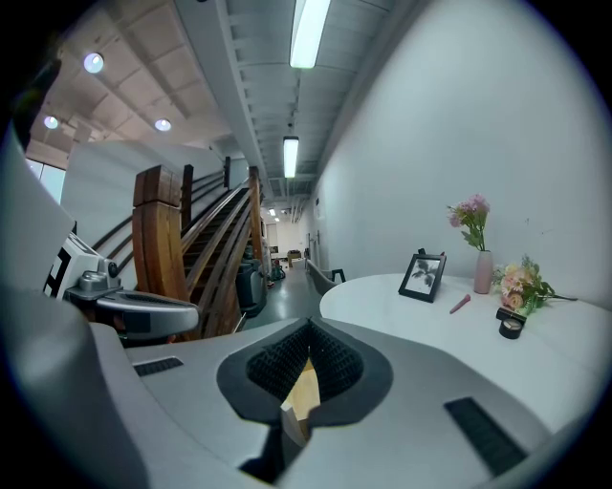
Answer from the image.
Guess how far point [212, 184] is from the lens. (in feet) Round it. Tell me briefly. 12 ft or so.
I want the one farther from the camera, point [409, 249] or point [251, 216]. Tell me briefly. The more distant is point [251, 216].
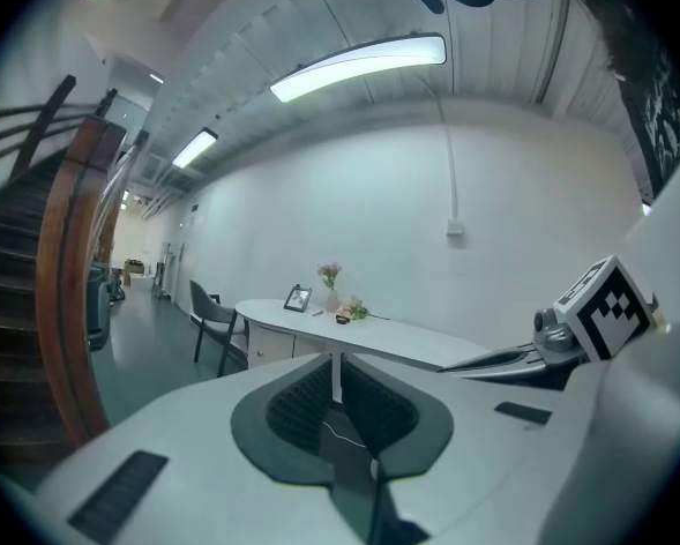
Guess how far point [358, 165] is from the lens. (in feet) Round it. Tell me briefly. 4 ft or so.
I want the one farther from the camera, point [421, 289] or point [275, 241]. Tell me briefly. The more distant is point [275, 241].
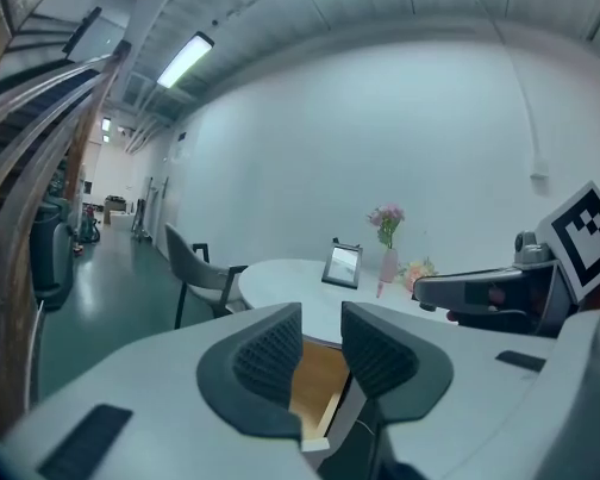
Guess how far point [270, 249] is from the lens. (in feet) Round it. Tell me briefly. 4 ft or so.
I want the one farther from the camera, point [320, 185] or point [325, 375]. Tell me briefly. The more distant is point [320, 185].
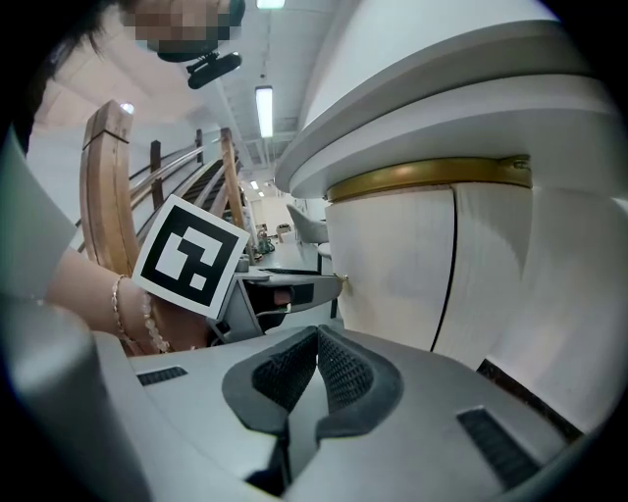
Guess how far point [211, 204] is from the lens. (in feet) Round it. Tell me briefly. 5 ft or so.
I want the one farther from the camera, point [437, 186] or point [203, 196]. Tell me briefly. The more distant is point [203, 196].
